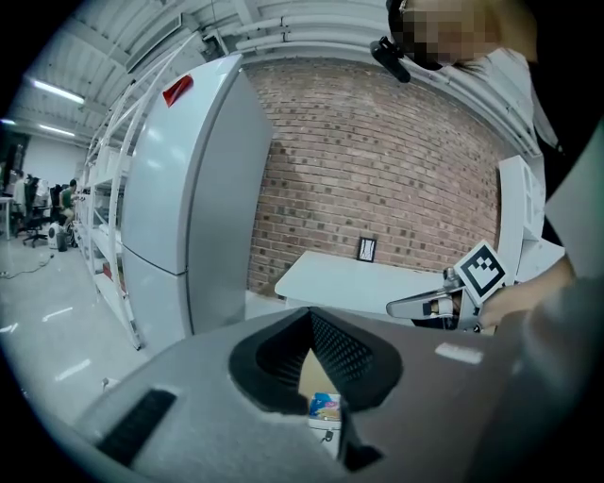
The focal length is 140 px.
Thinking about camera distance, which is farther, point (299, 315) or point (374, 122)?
point (374, 122)

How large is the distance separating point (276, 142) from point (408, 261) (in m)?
1.224

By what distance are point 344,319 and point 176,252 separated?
48.5 cm

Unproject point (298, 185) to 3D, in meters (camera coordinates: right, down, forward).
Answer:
(-0.040, -0.344, 0.884)

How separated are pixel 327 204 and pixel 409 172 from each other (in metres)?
0.620

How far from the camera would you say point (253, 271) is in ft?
3.150

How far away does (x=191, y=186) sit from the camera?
1.156 feet

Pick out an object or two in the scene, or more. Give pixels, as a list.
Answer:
- box [324, 407]

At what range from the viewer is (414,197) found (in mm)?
802

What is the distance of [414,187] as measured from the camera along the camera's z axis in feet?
2.612

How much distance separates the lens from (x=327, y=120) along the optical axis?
2.696ft

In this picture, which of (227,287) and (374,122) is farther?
(374,122)

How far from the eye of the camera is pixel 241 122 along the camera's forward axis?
0.482 meters

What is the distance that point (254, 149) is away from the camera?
65.7 cm

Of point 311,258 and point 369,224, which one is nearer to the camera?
point 311,258

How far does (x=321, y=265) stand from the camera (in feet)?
2.042

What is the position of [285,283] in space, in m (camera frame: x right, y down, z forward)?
(-0.051, 0.119, 0.362)

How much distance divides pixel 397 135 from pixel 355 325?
1.233 meters
